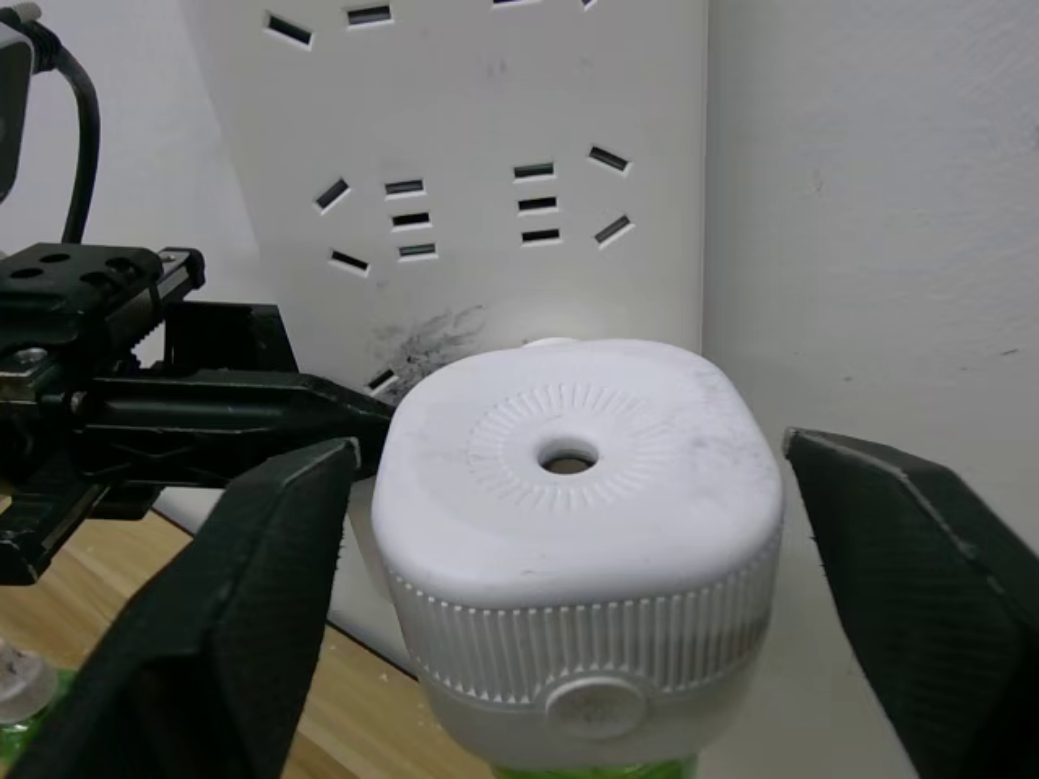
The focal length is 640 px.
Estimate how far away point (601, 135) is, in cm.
12.0
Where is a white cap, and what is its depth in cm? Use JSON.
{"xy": [582, 609], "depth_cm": 7.7}
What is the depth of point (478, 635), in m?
0.081
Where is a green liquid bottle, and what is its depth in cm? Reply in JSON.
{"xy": [30, 680], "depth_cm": 29.7}
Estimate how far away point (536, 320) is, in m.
0.139
